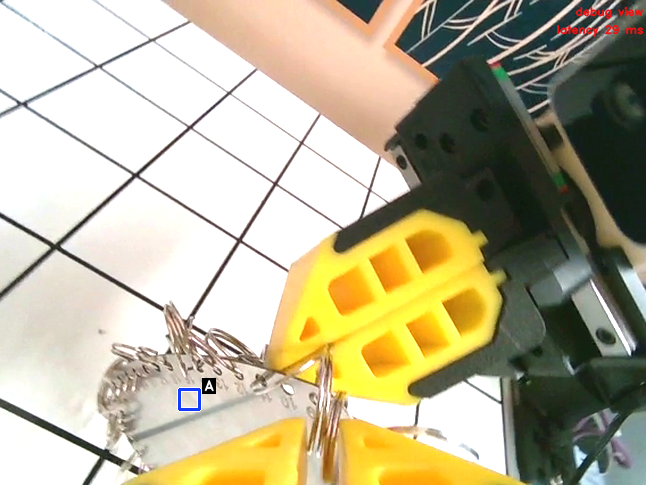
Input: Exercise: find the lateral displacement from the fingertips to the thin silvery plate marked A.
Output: 3.8 centimetres left
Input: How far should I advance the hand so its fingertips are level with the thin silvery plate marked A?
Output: 3.1 centimetres
